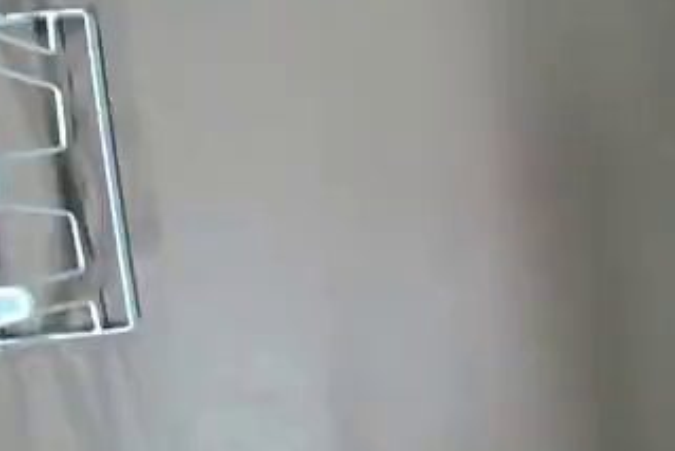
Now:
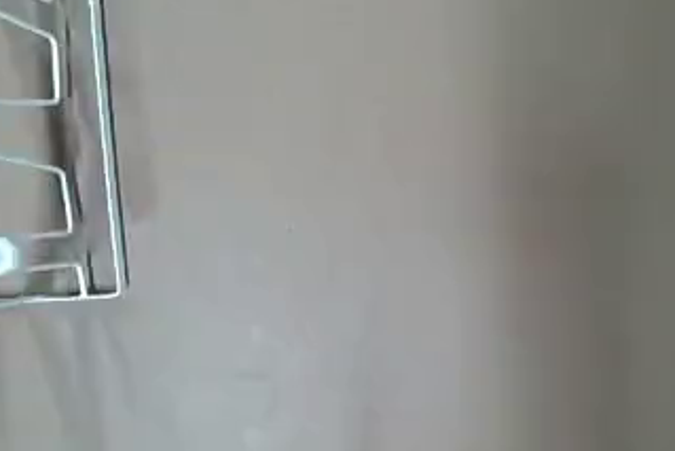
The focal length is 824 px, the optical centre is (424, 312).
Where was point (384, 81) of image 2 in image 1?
[371, 111]
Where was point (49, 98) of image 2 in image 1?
[56, 145]
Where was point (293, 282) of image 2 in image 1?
[295, 308]
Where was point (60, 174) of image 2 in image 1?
[69, 217]
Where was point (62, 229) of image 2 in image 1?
[74, 269]
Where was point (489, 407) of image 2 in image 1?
[491, 417]
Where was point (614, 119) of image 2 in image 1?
[595, 134]
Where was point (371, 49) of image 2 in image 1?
[358, 81]
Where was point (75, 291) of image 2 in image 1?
[89, 326]
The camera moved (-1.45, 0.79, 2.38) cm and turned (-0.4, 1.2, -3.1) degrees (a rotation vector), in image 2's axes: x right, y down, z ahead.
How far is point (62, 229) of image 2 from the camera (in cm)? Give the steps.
Same point in image 1: (74, 269)
Lens distortion: small
With the camera's turn undone = (74, 269) rotated by (0.4, -1.2, 3.1) degrees = (56, 243)
Parallax in y = 243 - 229 = 14 px
Pixels from centre = 243 - 312 = -69 px
Depth = (focal length · move down - pixels from centre · move ahead) / parallax = (824 · 0.79 - (-69) · 2.38) / 14 = (650.96 - (-164.22)) / 14 = 815.18 / 14 = 58.2 cm
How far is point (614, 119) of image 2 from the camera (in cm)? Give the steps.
Same point in image 1: (595, 134)
Lens distortion: small
With the camera's turn undone = (595, 134) rotated by (0.4, -1.2, 3.1) degrees = (587, 138)
Parallax in x = 587 - 614 = -27 px
Pixels from centre = 587 - 424 = 163 px
Depth = (focal length · move right - pixels from centre · move ahead) / parallax = (824 · (-1.45) - 163 · 2.38) / (-27) = (-1194.8 - 387.94) / (-27) = -1582.74 / (-27) = 58.6 cm
